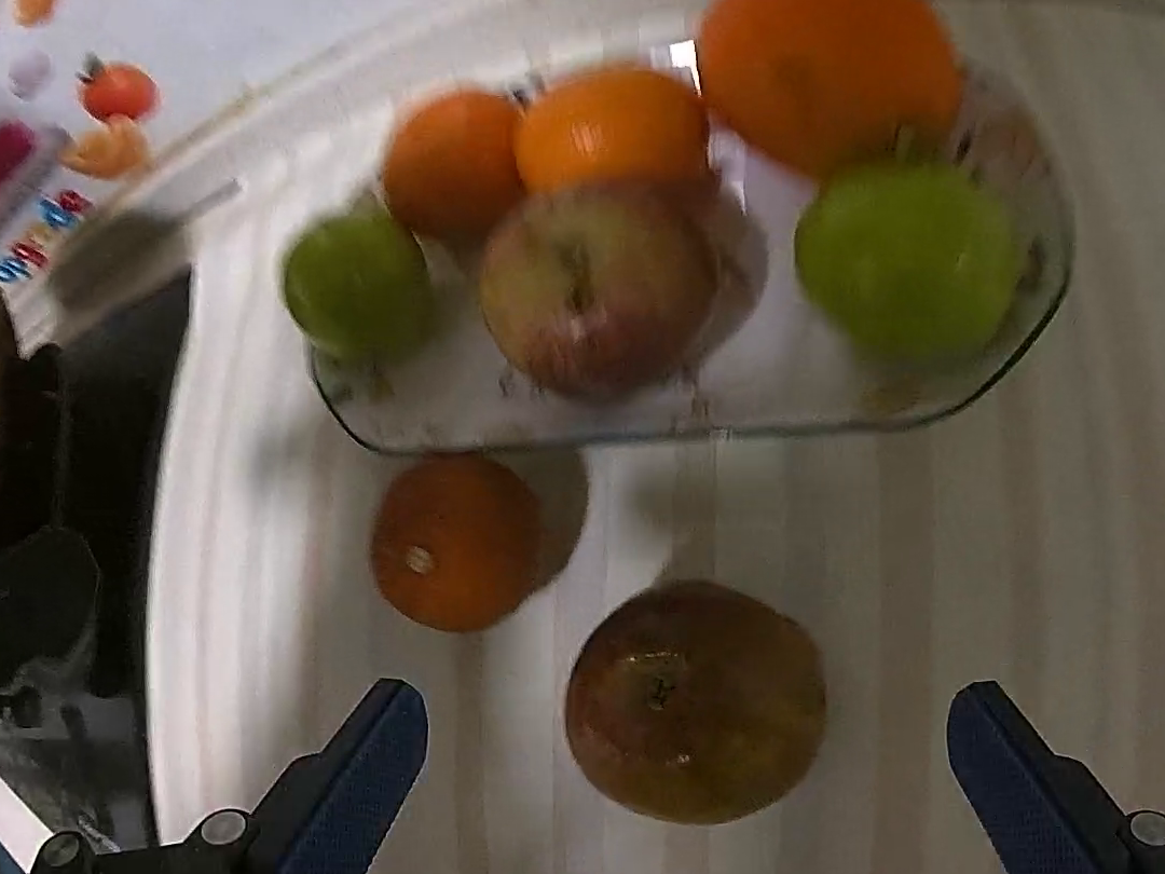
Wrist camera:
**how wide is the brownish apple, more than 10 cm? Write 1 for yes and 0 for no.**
0

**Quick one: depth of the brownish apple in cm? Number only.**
14.4

